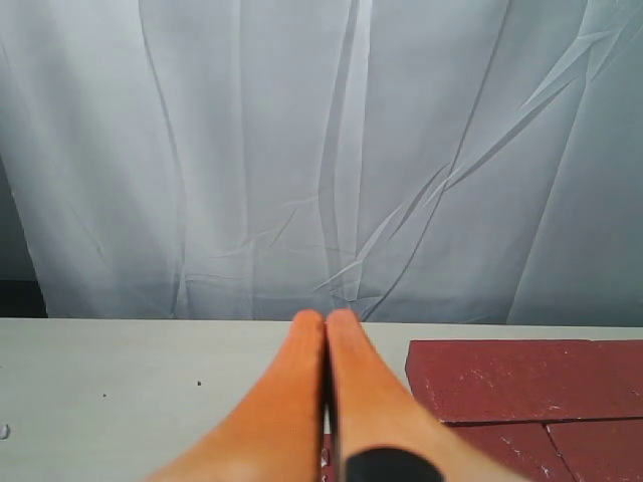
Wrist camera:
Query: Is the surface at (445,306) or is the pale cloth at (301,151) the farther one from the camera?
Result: My answer is the surface at (445,306).
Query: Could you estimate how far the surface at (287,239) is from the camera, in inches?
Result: Roughly 27.8 inches from the viewpoint.
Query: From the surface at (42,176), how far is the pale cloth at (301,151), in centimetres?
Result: 33.6 centimetres
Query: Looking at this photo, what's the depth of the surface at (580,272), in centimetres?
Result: About 76.1 centimetres.
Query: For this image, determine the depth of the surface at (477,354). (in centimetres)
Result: 60.6 centimetres from the camera.
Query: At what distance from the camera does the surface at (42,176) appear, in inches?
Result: Depth: 25.4 inches.
